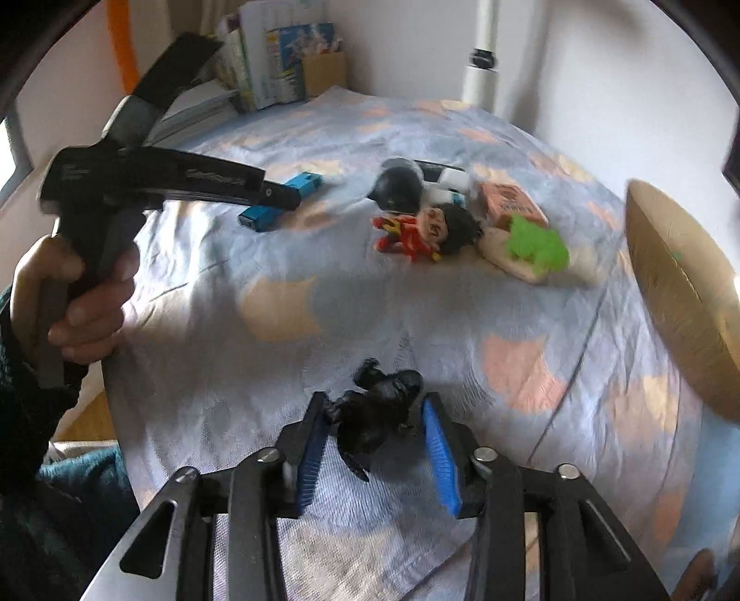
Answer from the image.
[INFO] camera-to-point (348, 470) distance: 109 millimetres
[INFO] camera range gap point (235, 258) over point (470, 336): 37 millimetres
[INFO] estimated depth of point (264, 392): 129 millimetres
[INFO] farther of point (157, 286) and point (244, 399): point (157, 286)
